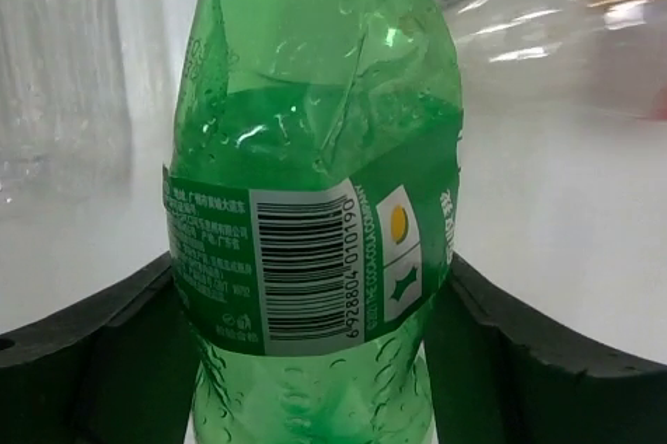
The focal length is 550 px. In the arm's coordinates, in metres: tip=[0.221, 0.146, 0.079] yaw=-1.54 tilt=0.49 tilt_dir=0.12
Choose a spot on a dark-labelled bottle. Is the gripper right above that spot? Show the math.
Dark-labelled bottle: pixel (313, 174)
Going straight down, the gripper lands at: (314, 247)
Offset right in the image ≈ 0.006 m
Offset up in the image ≈ 0.043 m
Image right, in the arm's axes = (cos(yaw), sin(yaw)) = (cos(-1.54), sin(-1.54)) = (0.031, -1.000)
Image up, in the arm's axes = (-sin(yaw), cos(yaw)) = (1.000, 0.031)
Move = offset right · image right + offset up · image up = 0.006 · (0.031, -1.000) + 0.043 · (1.000, 0.031) = (0.043, -0.005) m
New position = tip + move = (0.221, 0.146) + (0.043, -0.005) = (0.264, 0.141) m
Length of the move = √(0.043² + (-0.005)²) = 0.043 m
Lined up (within 0.02 m)? 0.043 ≥ 0.02, so no
